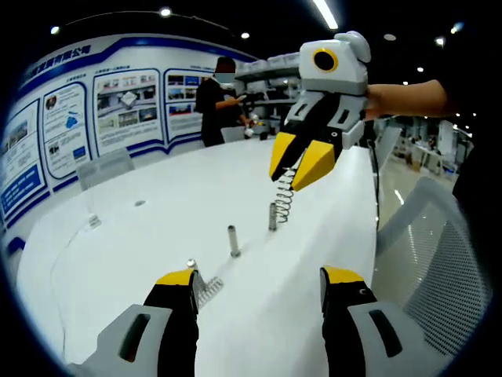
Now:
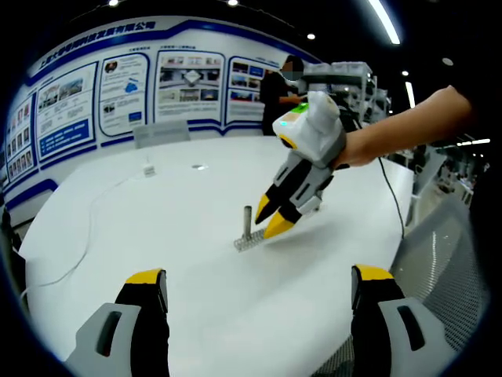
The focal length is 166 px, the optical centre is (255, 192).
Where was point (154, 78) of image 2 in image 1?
[92, 107]
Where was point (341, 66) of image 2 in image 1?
[278, 60]
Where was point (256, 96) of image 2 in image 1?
[194, 106]
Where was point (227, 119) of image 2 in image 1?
[169, 136]
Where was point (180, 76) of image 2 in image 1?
[117, 100]
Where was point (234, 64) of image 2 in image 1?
[169, 76]
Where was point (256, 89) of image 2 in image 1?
[194, 99]
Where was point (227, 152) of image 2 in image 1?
[169, 177]
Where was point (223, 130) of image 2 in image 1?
[167, 149]
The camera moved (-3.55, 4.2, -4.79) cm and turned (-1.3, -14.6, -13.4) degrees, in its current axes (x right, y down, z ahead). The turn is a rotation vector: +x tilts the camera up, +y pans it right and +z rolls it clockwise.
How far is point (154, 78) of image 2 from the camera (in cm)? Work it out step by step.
Match in image 1: (92, 107)
Lens distortion: too large to triangulate
Estimated depth ≈ 139.6 cm
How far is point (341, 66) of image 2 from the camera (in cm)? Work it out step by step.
Match in image 1: (278, 60)
Lens distortion: too large to triangulate
Estimated depth ≈ 173.7 cm
